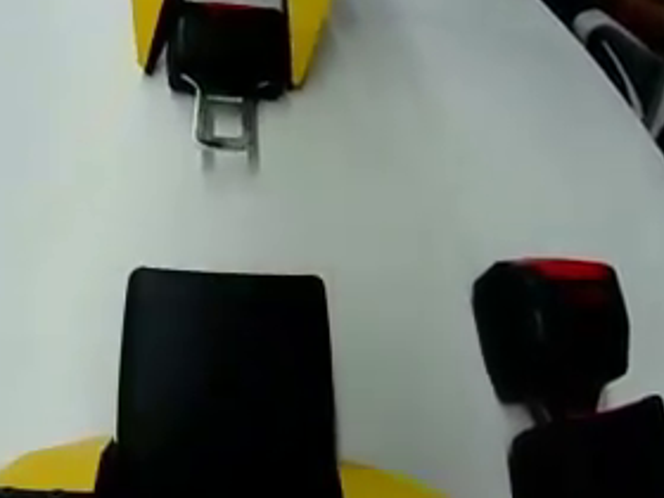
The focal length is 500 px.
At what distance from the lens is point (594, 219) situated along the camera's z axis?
217 mm

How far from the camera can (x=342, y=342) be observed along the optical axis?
0.150 m

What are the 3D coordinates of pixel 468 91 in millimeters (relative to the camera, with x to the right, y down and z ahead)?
(74, -80, 250)

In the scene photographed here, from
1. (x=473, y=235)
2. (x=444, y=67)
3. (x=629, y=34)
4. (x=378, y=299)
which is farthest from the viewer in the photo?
(x=629, y=34)

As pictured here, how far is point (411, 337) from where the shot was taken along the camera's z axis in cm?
15.7

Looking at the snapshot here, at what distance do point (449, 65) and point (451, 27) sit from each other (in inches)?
1.98

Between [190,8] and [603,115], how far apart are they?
25.3 cm

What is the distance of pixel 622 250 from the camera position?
21.2cm

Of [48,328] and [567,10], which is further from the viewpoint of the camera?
[567,10]

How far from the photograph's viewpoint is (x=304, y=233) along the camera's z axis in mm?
170

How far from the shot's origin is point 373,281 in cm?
16.6

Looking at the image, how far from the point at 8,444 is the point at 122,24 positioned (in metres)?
0.206

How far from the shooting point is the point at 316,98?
21.5cm

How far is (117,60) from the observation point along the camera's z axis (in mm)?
203

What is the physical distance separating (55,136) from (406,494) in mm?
170

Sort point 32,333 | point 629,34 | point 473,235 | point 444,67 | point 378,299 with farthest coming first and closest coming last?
point 629,34 → point 444,67 → point 473,235 → point 378,299 → point 32,333

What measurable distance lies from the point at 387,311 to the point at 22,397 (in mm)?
112

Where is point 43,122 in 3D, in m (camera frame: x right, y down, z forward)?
(-0.112, -0.051, 0.171)

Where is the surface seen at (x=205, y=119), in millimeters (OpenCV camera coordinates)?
(-49, -51, 191)

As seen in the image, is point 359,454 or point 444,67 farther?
point 444,67

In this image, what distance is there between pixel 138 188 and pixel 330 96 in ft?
0.323

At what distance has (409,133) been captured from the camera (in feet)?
0.708

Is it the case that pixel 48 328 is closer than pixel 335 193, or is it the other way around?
pixel 48 328
